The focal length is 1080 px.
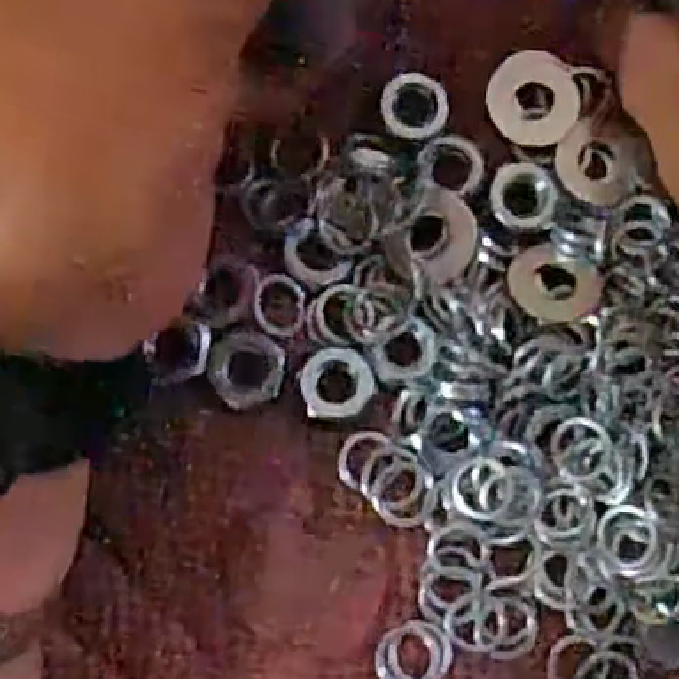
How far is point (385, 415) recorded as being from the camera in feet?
0.80

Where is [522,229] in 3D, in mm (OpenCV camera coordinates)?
(42, -25, 245)

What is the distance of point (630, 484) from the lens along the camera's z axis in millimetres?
229

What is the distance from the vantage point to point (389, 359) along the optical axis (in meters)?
0.24

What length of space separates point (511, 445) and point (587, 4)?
0.356 ft

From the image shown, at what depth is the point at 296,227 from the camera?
9.62 inches

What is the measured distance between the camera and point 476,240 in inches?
9.62

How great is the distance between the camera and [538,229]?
0.25 m

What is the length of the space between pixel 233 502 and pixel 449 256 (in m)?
0.07

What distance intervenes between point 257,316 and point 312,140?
0.136ft

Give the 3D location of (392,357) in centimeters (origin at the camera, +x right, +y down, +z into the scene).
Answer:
(1.2, 0.4, 24.4)

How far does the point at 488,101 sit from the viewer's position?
9.93 inches

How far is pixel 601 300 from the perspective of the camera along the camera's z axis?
0.24 meters

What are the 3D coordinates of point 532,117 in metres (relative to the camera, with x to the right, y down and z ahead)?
(0.046, -0.053, 0.252)

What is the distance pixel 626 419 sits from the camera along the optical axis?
230 mm

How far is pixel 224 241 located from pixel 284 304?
1.9 centimetres

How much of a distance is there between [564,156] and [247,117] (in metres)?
0.07

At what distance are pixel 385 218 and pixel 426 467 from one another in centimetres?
5.7
